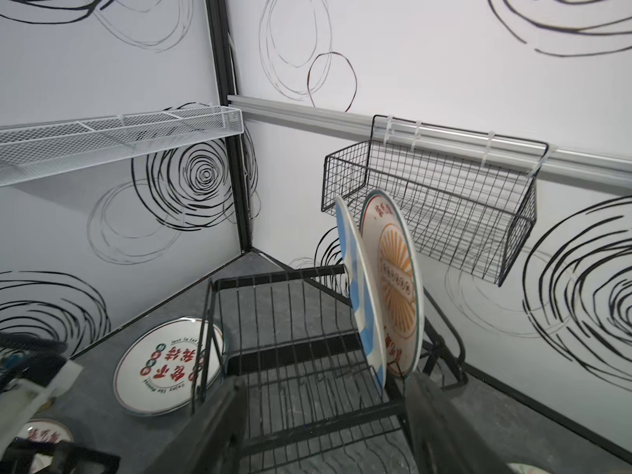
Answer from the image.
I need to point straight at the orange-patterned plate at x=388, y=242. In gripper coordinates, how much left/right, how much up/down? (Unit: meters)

It's 0.070 m right and 0.046 m down.

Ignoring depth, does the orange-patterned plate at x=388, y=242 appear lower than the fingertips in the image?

No.

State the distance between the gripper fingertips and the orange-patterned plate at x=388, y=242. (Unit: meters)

About 0.205 m.

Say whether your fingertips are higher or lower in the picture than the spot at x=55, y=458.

The fingertips are higher in the picture.

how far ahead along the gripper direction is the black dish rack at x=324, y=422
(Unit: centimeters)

Around 7.9 cm forward.

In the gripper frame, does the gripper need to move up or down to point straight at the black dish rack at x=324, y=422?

It's down.

